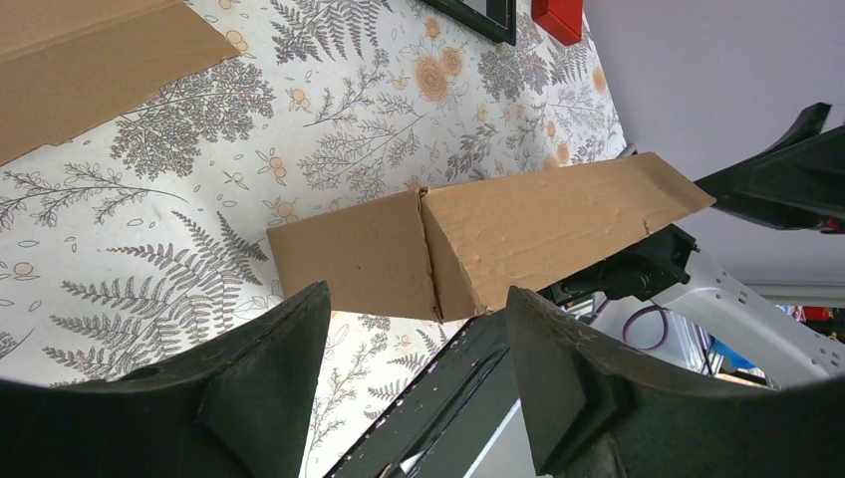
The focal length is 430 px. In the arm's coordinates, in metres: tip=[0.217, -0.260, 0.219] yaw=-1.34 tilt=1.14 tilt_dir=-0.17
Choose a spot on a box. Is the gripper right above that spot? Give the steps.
Box: at (421, 254)
Going straight down, the gripper lands at: (234, 294)
Offset right in the image ≈ 0.027 m
Offset up in the image ≈ 0.019 m
Image right, in the arm's axes = (cos(yaw), sin(yaw)) = (cos(-1.34), sin(-1.34)) = (0.229, -0.973)
Image up, in the arm's axes = (-sin(yaw), cos(yaw)) = (0.973, 0.229)
Move = offset right × image right + offset up × image up = 0.027 × (0.229, -0.973) + 0.019 × (0.973, 0.229) = (0.025, -0.022) m
Goal = tip + move = (0.217, -0.260) + (0.025, -0.022) = (0.242, -0.282) m
Length of the move = √(0.025² + (-0.022)²) = 0.033 m
Lined up (within 0.02 m)? 0.033 ≥ 0.02, so no
